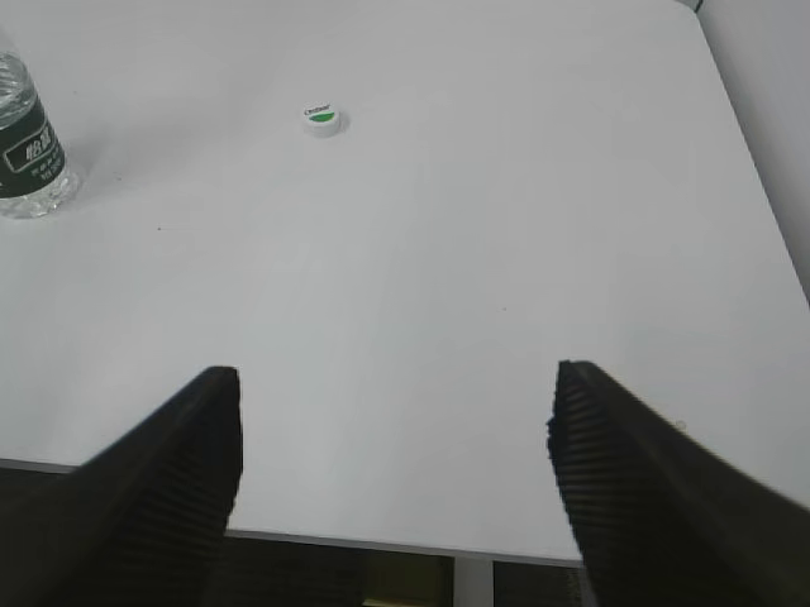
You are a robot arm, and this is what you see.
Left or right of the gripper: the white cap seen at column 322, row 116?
left
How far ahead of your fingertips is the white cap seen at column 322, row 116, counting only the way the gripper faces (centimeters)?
40.9
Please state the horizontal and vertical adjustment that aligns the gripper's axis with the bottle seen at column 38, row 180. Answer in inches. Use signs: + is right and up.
(-9.0, -1.4)
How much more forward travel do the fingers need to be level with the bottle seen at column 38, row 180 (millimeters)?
299
